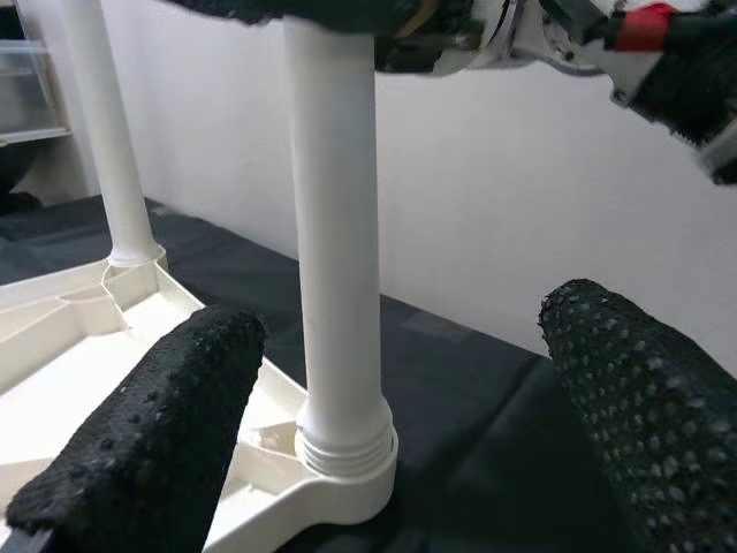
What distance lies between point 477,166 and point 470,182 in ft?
0.06

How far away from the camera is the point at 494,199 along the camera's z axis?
49.1 centimetres

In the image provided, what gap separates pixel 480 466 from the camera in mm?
345

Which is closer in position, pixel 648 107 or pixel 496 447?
pixel 648 107

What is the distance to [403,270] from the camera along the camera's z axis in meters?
0.59

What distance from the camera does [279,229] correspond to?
2.390 feet

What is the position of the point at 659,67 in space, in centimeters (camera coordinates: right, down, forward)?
(13.4, -9.8, 21.8)

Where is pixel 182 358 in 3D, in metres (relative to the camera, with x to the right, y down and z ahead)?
(-0.029, 0.013, 0.072)

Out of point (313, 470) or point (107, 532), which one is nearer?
point (107, 532)

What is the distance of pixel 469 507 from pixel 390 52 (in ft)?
0.94

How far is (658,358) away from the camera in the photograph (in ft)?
0.23

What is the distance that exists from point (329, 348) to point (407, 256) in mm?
317

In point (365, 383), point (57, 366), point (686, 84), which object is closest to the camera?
point (686, 84)

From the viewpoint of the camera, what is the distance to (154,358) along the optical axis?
7.3 centimetres

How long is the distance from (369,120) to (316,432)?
196 millimetres

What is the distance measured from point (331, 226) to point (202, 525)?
19.6cm

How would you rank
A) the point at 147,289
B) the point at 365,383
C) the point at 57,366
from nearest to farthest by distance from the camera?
the point at 365,383, the point at 57,366, the point at 147,289

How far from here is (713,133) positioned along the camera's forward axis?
222 millimetres

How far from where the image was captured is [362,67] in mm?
233

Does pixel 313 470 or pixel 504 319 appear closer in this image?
pixel 313 470

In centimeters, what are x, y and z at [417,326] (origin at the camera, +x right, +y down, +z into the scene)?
(5.0, 5.5, 51.4)

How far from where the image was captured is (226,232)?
0.78 m

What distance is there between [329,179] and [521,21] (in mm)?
135
